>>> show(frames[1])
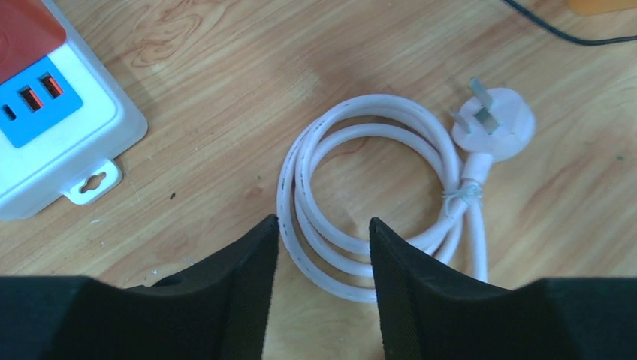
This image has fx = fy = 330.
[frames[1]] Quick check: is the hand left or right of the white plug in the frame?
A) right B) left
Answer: B
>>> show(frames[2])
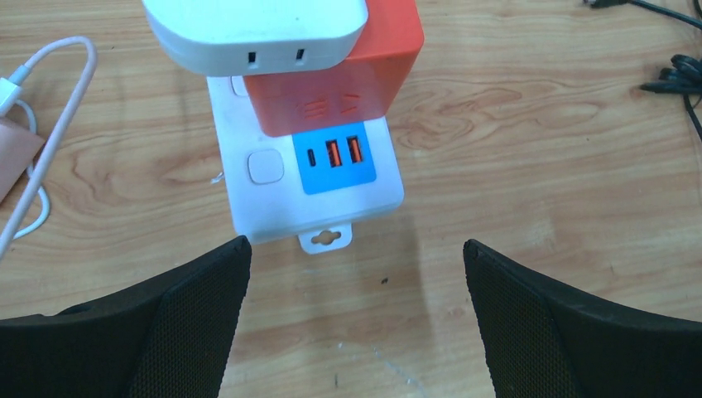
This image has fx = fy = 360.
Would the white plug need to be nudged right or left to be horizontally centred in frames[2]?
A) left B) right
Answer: B
